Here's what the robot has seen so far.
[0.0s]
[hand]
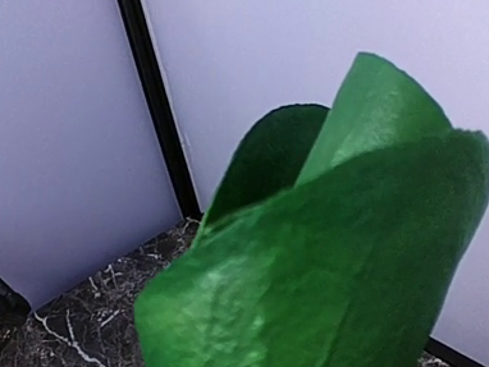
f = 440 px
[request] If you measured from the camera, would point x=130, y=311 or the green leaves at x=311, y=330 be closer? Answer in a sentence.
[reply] Weighing point x=130, y=311 against the green leaves at x=311, y=330 for camera distance, the nearer is the green leaves at x=311, y=330.
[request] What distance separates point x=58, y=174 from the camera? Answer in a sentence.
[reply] The estimated depth of point x=58, y=174 from the camera is 71.3 centimetres.
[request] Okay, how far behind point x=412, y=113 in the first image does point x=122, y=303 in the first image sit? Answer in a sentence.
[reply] The camera's distance to point x=122, y=303 in the first image is greater than its distance to point x=412, y=113 in the first image by 59.5 centimetres.
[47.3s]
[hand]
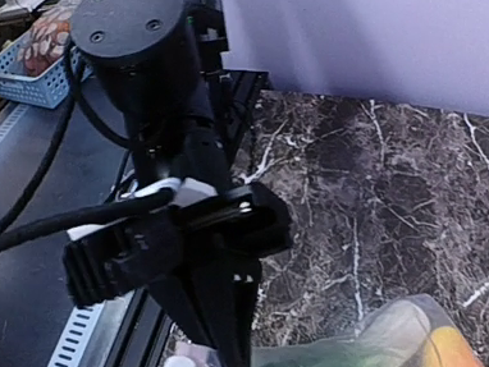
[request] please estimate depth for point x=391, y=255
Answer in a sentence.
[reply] Looking through the camera, point x=391, y=255 is about 49.8 centimetres away.
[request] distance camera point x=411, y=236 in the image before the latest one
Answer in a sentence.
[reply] In camera coordinates, point x=411, y=236 in the image before the latest one has a depth of 6.0 centimetres.
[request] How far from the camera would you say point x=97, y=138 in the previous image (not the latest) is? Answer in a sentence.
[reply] The range from the camera to point x=97, y=138 in the previous image (not the latest) is 74.7 centimetres.
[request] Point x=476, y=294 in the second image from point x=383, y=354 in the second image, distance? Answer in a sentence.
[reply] A straight line from point x=476, y=294 in the second image to point x=383, y=354 in the second image would be 16.2 centimetres long.
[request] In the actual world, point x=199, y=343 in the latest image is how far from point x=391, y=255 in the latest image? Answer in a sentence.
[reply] The straight-line distance between point x=199, y=343 in the latest image and point x=391, y=255 in the latest image is 34.4 centimetres.
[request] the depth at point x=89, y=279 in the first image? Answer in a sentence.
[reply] The distance from the camera to point x=89, y=279 in the first image comes out to 73.0 centimetres.
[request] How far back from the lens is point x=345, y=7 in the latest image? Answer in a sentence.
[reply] Point x=345, y=7 in the latest image has a depth from the camera of 64.9 centimetres.
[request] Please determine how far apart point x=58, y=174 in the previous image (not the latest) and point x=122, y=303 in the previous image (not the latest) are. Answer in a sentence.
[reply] The real-world distance between point x=58, y=174 in the previous image (not the latest) and point x=122, y=303 in the previous image (not the latest) is approximately 25.0 centimetres.
